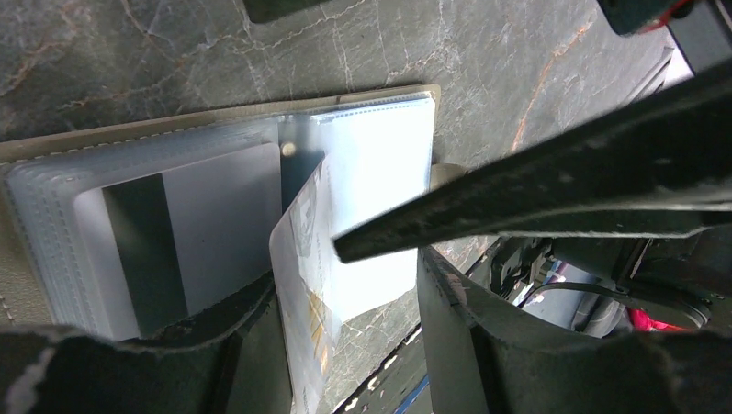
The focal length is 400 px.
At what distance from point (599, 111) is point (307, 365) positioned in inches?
14.35

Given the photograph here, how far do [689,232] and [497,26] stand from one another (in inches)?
5.74

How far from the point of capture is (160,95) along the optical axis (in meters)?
0.100

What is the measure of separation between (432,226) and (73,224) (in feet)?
0.245

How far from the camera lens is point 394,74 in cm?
15.7

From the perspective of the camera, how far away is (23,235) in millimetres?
90

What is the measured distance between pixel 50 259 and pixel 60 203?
0.018 m

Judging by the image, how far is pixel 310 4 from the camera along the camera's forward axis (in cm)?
9.2

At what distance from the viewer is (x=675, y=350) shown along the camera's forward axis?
0.106ft

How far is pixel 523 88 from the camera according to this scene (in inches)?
9.44

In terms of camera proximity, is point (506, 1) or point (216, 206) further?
point (506, 1)

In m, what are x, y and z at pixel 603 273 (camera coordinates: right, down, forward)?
(0.190, 0.053, 0.317)

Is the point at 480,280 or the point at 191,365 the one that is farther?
the point at 480,280

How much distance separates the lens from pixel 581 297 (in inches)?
24.80

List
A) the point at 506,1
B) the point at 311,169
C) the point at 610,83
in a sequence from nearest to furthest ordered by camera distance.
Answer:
the point at 311,169
the point at 506,1
the point at 610,83

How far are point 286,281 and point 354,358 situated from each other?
126 mm

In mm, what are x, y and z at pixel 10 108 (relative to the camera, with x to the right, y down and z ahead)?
(-74, -20, 81)

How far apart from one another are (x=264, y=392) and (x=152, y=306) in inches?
1.55

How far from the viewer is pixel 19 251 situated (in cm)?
9.1

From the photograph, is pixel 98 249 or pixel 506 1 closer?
pixel 98 249

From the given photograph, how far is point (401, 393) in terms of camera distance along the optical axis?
0.906ft

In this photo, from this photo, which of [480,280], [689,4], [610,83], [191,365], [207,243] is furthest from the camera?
[610,83]

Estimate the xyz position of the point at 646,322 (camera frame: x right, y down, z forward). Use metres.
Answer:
(0.437, 0.181, 0.616)
